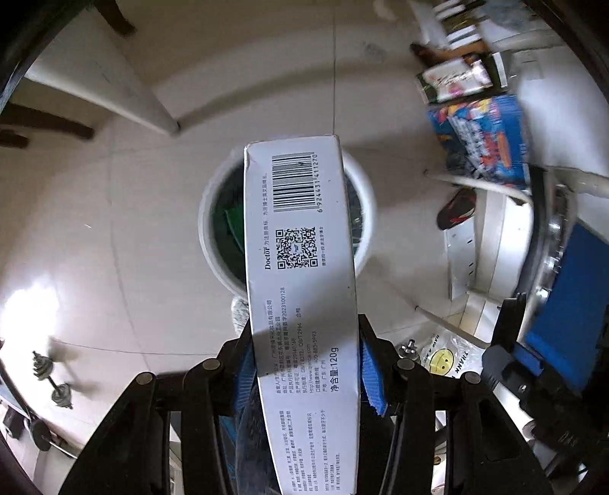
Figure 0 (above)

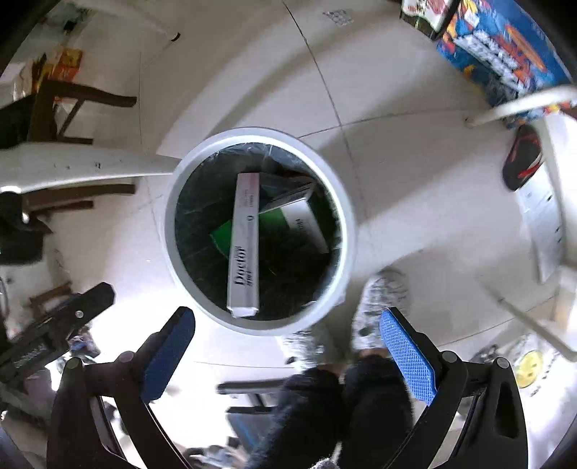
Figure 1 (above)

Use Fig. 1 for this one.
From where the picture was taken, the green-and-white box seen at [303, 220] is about 293 mm away.
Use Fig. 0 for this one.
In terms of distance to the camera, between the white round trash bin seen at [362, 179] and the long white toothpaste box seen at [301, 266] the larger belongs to the white round trash bin.
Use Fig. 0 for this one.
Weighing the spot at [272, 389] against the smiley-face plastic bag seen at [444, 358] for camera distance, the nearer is the spot at [272, 389].
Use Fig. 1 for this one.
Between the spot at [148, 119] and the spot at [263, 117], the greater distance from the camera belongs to the spot at [148, 119].
